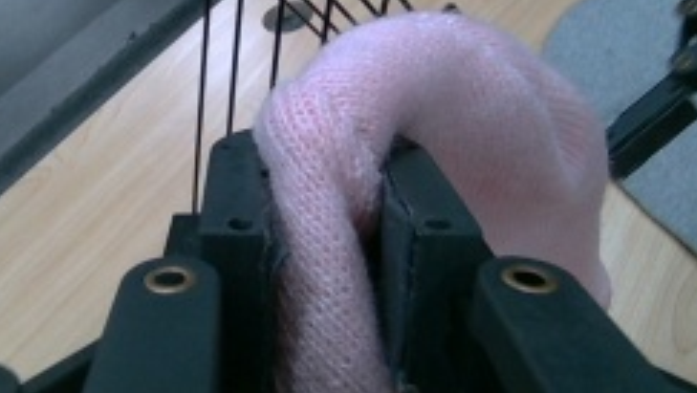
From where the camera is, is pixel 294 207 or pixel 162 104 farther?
pixel 162 104

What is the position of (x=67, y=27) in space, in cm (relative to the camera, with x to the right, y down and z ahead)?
(-80.3, -48.4, 165.6)

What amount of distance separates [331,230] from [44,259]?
424 millimetres

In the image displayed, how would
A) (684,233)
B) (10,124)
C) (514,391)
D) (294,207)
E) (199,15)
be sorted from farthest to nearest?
(199,15) > (10,124) > (684,233) > (294,207) > (514,391)

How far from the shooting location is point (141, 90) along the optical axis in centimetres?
54.7

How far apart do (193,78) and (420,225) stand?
1.647ft

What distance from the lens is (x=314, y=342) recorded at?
8.6 centimetres

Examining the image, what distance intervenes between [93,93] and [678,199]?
4.508ft

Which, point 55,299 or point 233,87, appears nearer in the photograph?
point 55,299

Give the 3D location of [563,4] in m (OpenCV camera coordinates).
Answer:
(0.175, -0.160, 0.536)

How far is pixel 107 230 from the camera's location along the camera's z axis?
0.455 meters

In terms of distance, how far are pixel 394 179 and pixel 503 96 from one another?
0.129 ft

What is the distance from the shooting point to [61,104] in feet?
4.793

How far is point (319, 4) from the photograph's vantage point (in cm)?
59.0

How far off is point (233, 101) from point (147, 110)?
84mm

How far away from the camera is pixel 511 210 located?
0.135 m

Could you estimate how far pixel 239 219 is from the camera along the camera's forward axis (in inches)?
3.18

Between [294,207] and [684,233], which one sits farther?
[684,233]

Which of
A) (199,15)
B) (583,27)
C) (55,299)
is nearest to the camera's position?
(55,299)

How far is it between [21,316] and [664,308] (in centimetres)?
40.3

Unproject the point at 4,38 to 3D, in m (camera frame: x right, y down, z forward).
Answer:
(-1.009, -0.462, 1.670)

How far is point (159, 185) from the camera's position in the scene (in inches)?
18.72

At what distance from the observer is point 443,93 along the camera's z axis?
0.116 meters
